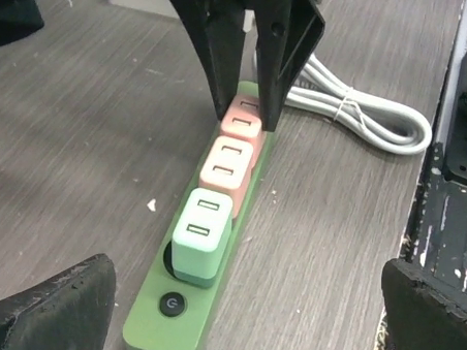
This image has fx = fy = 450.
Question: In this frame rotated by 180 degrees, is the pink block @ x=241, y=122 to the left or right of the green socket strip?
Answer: Left

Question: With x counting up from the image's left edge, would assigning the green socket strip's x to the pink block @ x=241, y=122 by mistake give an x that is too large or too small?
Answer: Too small

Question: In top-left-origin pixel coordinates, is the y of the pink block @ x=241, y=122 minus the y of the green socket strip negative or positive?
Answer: Negative

